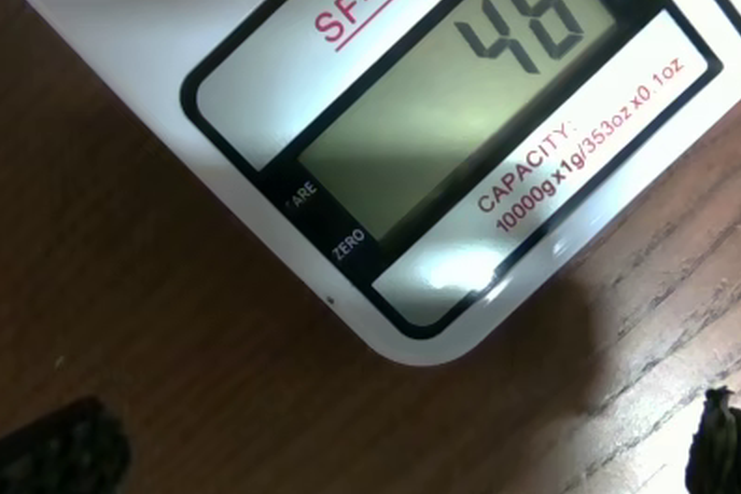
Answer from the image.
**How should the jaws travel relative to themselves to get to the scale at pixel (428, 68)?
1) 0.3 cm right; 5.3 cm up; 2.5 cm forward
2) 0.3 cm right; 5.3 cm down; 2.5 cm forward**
1

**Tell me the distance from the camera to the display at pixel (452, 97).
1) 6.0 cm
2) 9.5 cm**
2

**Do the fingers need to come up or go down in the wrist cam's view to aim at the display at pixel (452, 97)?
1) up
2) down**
1

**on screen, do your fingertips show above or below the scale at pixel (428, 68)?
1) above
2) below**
2

